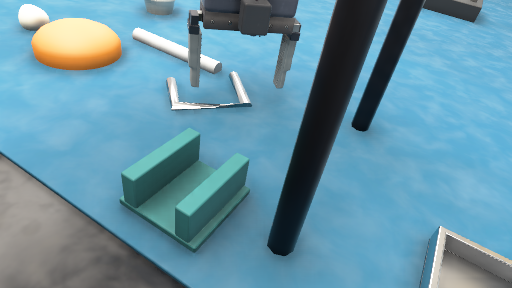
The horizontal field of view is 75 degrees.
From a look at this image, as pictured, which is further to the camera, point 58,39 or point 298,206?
point 58,39

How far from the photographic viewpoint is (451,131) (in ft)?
1.694

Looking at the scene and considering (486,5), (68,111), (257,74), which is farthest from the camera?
(486,5)

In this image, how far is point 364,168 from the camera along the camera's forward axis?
0.412 m

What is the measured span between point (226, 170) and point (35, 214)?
0.570 feet

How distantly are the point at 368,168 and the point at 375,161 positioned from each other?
2.1 centimetres

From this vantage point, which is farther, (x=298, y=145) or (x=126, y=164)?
(x=126, y=164)

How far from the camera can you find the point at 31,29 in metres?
0.563

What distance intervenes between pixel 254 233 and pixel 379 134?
0.859 feet

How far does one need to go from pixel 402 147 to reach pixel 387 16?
0.684 meters

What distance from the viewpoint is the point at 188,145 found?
333mm

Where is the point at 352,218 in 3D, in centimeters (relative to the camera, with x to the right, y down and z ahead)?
(9.9, 7.6, 34.4)

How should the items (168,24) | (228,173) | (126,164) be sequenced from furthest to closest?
(168,24)
(126,164)
(228,173)

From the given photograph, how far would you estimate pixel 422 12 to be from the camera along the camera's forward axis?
110.3 centimetres

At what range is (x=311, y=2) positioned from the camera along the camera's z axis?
38.89 inches

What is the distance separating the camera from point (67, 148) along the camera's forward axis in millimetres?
361

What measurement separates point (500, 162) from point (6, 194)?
1.950 ft

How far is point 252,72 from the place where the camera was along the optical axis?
1.872 feet

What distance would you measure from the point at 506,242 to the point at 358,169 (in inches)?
6.51

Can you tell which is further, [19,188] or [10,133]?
[10,133]

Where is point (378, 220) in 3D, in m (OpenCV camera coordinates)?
(0.127, 0.079, 0.348)

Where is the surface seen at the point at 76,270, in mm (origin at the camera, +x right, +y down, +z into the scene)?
(-142, 100, 265)

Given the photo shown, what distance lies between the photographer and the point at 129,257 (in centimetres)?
28.0
